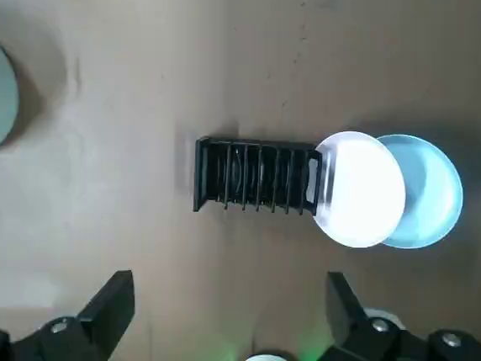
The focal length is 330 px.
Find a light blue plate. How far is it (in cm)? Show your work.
Pixel: (435, 192)
Edge pixels: (418, 138), (425, 246)
Size in the image = √((425 - 418)² + (246 - 138)²) = 108 px
Actual size ≈ 16.9 cm
Depth = focal length · actual size / size in the image = 330 · 16.9 / 108 = 51.6 cm
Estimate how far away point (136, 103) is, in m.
0.598
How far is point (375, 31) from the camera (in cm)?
56.0
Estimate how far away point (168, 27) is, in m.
0.574
